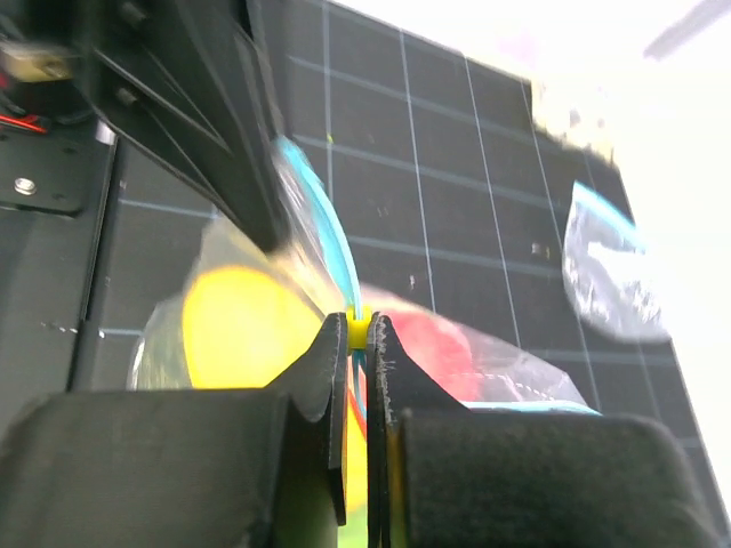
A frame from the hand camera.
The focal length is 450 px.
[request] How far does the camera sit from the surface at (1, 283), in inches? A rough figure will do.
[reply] 12
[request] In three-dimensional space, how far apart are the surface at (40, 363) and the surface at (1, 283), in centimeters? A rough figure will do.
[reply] 6
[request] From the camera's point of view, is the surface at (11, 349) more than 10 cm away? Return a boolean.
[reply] true
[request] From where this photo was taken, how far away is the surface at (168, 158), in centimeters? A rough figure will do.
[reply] 15
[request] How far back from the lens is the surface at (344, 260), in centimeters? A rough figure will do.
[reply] 15
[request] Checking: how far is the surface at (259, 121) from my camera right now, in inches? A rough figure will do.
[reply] 5
